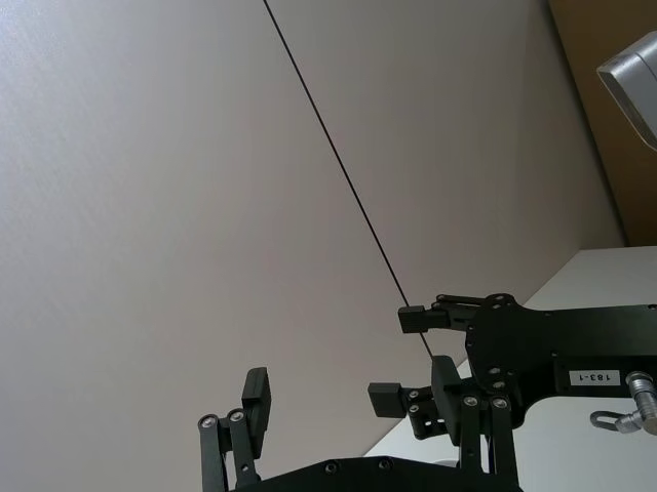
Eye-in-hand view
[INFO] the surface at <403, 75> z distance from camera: 66.5 centimetres
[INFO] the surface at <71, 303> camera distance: 42.9 centimetres
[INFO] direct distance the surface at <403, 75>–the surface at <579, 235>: 56.6 centimetres
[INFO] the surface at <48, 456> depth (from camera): 41.5 centimetres
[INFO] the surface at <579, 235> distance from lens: 90.6 centimetres
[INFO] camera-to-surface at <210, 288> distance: 50.2 centimetres
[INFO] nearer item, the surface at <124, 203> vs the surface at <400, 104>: The surface at <124, 203>
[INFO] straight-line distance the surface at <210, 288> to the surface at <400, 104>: 42.1 centimetres
